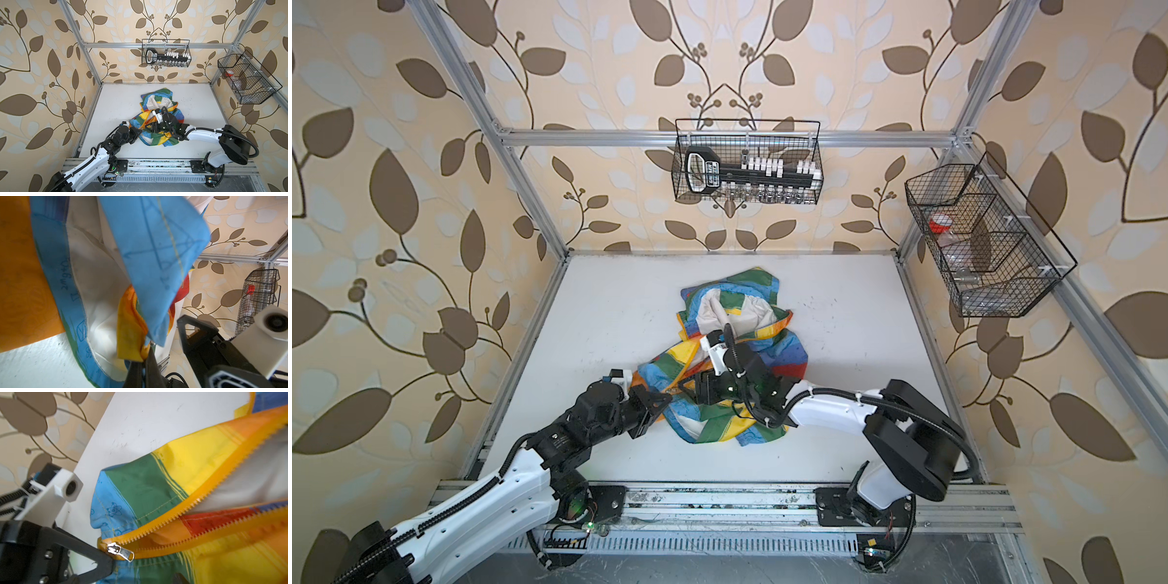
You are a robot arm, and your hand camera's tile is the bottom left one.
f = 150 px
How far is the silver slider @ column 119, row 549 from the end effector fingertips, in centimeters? 5.8 cm
